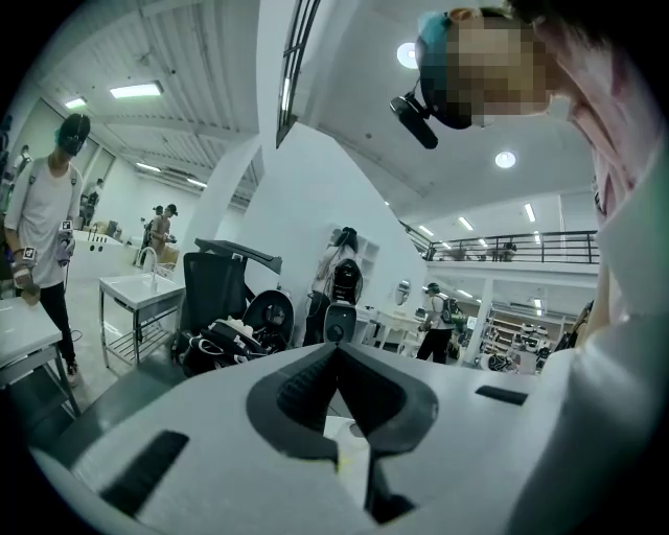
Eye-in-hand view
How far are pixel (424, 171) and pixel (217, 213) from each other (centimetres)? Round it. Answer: Estimated: 617cm.
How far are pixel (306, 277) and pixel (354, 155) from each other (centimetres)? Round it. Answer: Estimated: 530cm.
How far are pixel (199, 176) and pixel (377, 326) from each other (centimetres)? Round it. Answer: Estimated: 519cm.
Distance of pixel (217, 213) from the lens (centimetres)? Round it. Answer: Depth: 136cm.
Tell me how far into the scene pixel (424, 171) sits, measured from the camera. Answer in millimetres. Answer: Depth: 4633mm.
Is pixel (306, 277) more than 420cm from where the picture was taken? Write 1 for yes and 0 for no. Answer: 0
